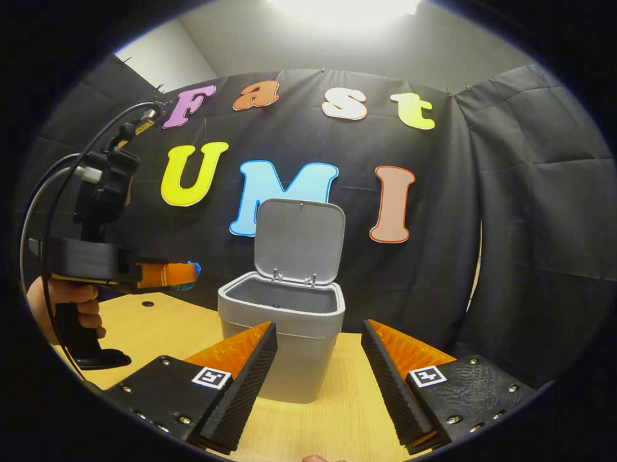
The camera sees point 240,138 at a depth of 0.659 m.
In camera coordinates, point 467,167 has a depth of 0.586 m.
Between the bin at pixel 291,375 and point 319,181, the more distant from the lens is point 319,181.
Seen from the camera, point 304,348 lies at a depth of 0.257 m.
